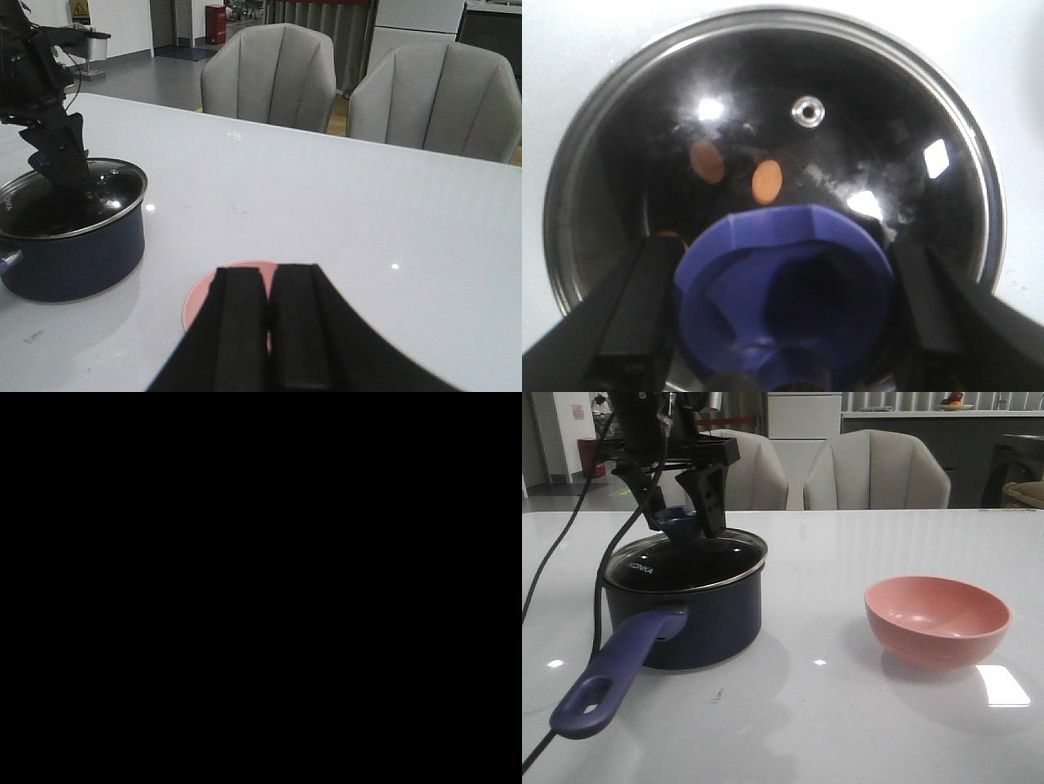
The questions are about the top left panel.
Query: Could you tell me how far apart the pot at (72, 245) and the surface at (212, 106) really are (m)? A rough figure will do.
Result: 0.90 m.
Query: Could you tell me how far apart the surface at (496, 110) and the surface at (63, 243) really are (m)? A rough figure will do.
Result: 1.03 m.
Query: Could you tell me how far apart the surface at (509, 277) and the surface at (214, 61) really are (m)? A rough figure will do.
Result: 0.99 m.
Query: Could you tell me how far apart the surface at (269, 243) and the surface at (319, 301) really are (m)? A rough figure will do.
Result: 0.46 m.
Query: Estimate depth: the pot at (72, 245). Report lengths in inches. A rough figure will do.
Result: 16 in.
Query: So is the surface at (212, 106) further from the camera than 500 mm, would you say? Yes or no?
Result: Yes.
